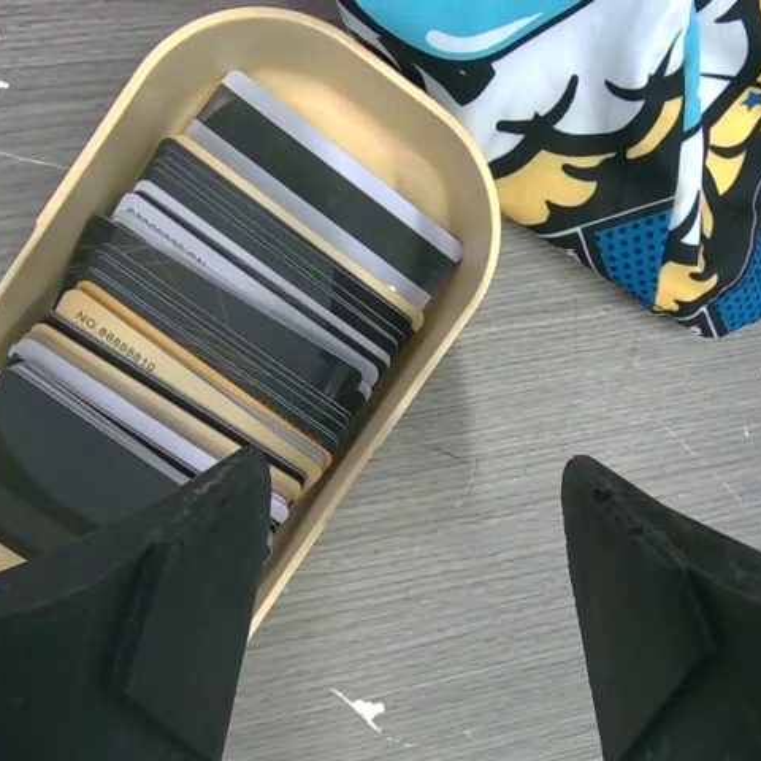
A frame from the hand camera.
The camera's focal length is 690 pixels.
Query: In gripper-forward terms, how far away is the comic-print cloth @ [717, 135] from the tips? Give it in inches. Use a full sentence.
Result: To be level with the comic-print cloth @ [717, 135], the gripper must still advance 4.4 in.
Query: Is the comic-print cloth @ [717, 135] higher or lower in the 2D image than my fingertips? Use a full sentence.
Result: The comic-print cloth @ [717, 135] is higher in the 2D image.
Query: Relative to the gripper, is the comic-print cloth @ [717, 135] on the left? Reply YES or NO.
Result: NO
